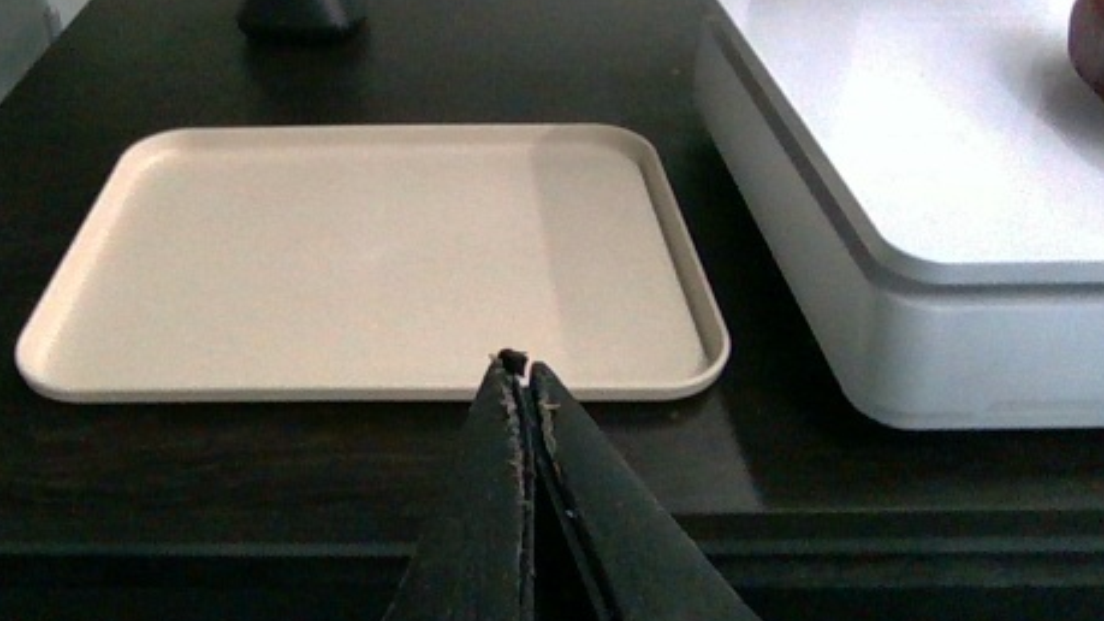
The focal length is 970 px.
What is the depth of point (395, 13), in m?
0.77
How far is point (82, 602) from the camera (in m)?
0.37
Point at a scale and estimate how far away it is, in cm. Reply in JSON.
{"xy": [1049, 309], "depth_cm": 33.4}
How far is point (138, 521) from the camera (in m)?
0.36
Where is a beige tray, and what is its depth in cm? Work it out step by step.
Position in the image: (306, 261)
Opposite edges: (60, 264), (695, 261)
Size in pixels = sqrt((695 - 60)^2 + (264 - 261)^2) = 635 px
Physical size ≈ 30.4 cm
Distance from the camera = focal length * physical size / size in pixels = 970 * 30.4 / 635 = 46.4 cm
